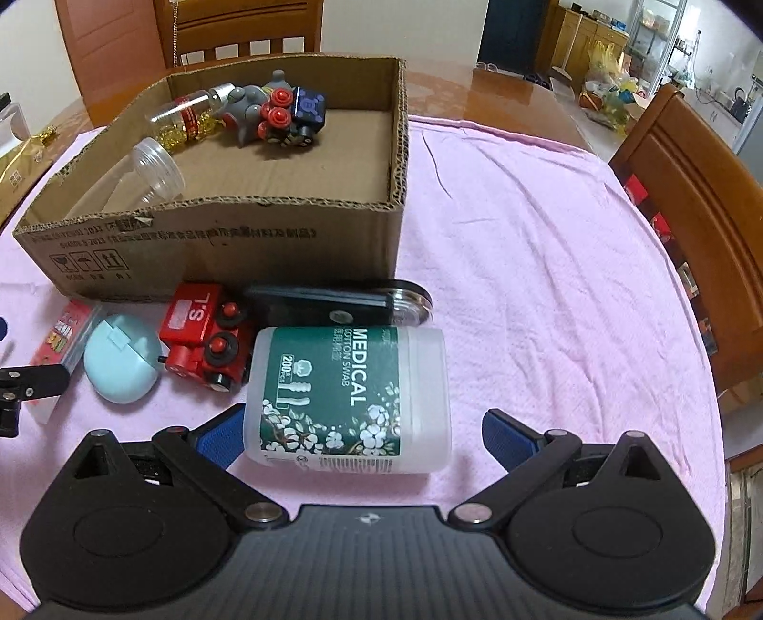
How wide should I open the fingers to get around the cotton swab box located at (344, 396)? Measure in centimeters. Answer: 8.1cm
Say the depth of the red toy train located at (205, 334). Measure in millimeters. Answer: 164mm
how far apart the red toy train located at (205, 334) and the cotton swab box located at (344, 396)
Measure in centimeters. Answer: 8.0cm
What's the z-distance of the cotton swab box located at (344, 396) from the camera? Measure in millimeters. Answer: 137mm
